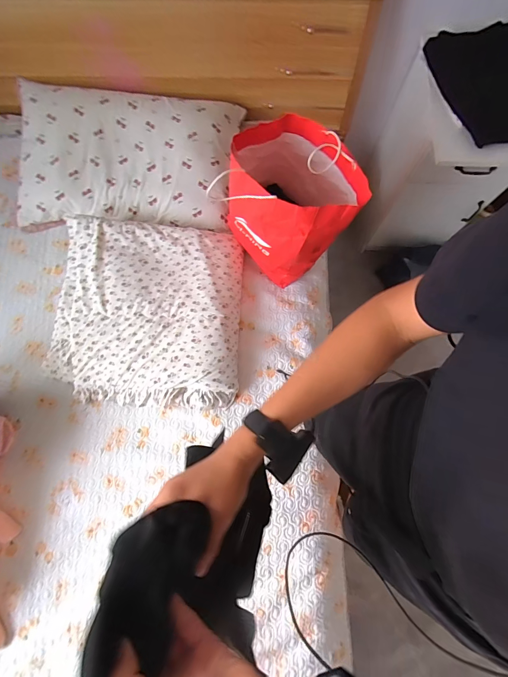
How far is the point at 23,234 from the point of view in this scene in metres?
1.074

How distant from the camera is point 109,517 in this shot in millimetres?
872

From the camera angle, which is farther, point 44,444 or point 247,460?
point 44,444

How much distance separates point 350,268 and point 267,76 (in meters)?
0.844

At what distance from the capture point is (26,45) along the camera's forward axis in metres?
0.961

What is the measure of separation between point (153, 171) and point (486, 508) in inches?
44.06

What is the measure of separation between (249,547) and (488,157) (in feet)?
4.355

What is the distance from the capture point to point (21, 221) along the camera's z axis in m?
1.067

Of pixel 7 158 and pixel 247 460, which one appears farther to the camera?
pixel 7 158

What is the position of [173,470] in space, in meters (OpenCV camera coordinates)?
(-0.225, 0.366, 0.901)

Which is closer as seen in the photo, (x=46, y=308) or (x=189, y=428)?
(x=189, y=428)

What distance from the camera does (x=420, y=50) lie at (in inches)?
39.00

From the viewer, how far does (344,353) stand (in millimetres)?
373

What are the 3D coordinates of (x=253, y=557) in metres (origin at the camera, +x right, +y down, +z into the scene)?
(-0.001, 0.361, 0.537)

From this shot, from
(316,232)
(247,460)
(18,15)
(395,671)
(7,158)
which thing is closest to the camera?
(247,460)

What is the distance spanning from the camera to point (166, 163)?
1.004 m

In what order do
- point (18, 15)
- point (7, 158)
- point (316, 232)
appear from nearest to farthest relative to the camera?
point (316, 232)
point (18, 15)
point (7, 158)

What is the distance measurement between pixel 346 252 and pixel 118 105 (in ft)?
3.401

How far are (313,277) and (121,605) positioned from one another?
0.953 m

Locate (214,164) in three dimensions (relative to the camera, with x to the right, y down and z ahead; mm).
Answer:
(-120, -536, 1000)

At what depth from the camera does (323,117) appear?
1.143 metres

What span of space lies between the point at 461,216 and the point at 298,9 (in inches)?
34.10

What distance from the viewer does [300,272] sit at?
3.286 feet
